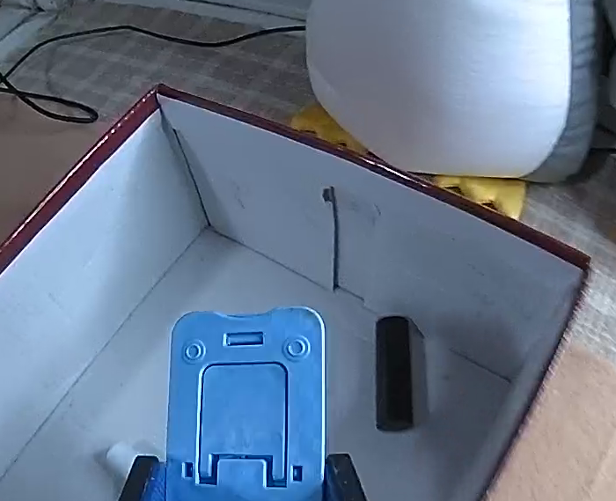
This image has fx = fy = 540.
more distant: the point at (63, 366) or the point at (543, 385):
point at (63, 366)
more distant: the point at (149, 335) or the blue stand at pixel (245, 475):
point at (149, 335)
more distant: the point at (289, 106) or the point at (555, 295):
point at (289, 106)
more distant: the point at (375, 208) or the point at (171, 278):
point at (171, 278)
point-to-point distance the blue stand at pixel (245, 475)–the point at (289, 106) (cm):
30.2
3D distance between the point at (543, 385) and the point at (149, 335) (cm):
19.7
